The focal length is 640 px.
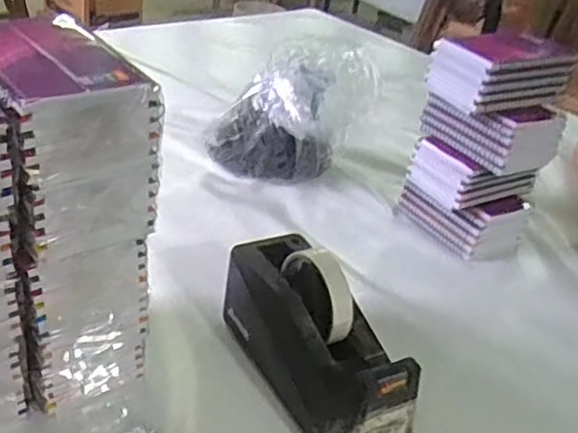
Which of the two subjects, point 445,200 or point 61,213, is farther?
point 445,200

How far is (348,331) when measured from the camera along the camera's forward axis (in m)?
0.524

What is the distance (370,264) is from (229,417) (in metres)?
0.279

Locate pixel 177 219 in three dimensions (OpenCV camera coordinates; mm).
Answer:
(-132, 4, 747)

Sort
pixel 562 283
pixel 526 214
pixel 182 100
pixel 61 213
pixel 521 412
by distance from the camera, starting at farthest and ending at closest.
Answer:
1. pixel 182 100
2. pixel 526 214
3. pixel 562 283
4. pixel 521 412
5. pixel 61 213

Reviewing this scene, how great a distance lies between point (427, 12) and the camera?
2498 mm

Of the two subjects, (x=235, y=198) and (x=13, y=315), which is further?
(x=235, y=198)

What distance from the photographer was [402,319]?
66.6cm

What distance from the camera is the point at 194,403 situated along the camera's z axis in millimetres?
539

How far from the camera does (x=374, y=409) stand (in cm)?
47.5

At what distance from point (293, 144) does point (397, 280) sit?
23.1 centimetres

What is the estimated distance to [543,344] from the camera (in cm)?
67.8

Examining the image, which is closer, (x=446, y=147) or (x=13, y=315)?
(x=13, y=315)

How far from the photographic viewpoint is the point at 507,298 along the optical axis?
70.9 cm

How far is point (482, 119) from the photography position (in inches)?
28.83

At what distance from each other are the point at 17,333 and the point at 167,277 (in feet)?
0.852

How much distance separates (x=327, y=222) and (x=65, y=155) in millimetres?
484

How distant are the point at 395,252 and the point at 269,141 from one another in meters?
0.216

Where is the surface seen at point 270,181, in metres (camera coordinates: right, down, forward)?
(-0.026, -0.047, 0.864)

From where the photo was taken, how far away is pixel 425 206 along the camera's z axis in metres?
0.806

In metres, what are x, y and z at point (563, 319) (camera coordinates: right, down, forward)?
(0.283, 0.109, 0.702)

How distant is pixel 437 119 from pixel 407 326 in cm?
26.1

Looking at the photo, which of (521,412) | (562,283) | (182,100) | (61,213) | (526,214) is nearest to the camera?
(61,213)
